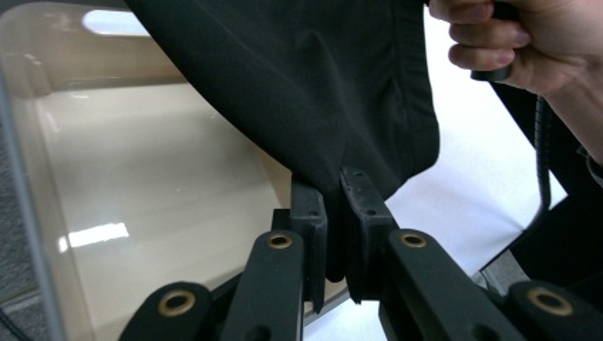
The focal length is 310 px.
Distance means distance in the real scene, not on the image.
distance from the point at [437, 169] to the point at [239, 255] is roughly 13.2 inches
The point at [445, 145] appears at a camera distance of 20.1 inches.
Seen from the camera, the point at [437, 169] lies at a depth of 18.5 inches.
